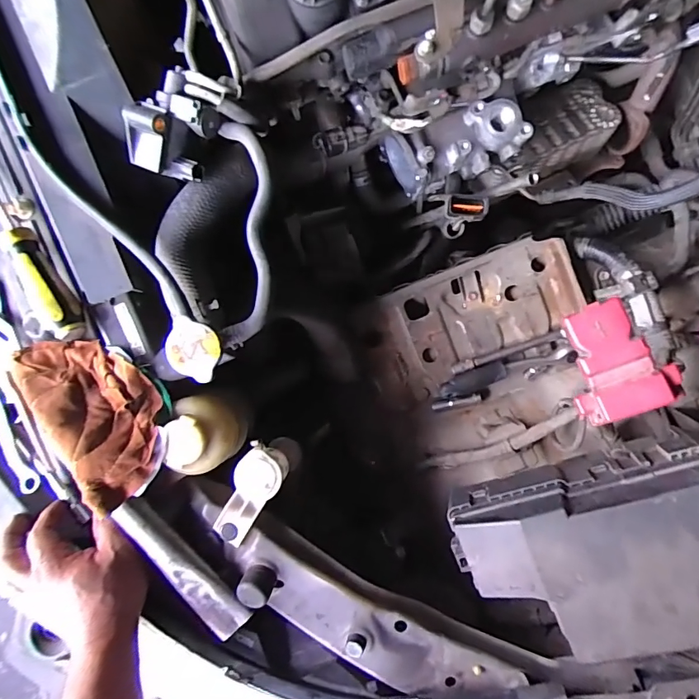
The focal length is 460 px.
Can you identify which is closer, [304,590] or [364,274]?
[304,590]

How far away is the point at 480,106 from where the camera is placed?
1.659 ft

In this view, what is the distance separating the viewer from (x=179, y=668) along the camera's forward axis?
4.441ft

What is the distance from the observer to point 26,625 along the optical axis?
3.950ft

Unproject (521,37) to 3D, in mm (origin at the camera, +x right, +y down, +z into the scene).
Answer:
(158, -285, 424)

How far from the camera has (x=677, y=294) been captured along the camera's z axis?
586 millimetres

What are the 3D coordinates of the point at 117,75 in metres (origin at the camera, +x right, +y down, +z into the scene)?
(-0.200, -0.236, 0.407)

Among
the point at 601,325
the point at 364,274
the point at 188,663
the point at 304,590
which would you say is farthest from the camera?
the point at 188,663

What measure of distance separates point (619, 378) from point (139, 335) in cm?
42.2

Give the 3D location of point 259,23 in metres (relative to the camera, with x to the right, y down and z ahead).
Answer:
(-0.075, -0.271, 0.391)

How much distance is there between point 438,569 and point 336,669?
17.4cm

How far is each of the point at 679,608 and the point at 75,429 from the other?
1.695 feet

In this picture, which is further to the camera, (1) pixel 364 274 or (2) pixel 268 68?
(1) pixel 364 274

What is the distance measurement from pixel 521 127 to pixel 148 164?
38.6 cm

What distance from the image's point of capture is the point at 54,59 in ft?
1.33

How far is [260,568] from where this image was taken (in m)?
0.42

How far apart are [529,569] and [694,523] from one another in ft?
0.43

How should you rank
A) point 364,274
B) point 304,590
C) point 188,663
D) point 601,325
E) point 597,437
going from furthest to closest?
1. point 188,663
2. point 364,274
3. point 597,437
4. point 304,590
5. point 601,325

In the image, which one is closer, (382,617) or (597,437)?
(382,617)

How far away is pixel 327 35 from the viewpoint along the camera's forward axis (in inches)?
15.70

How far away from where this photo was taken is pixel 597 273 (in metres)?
0.59

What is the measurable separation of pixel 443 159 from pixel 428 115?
0.05 metres

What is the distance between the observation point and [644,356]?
1.244 feet
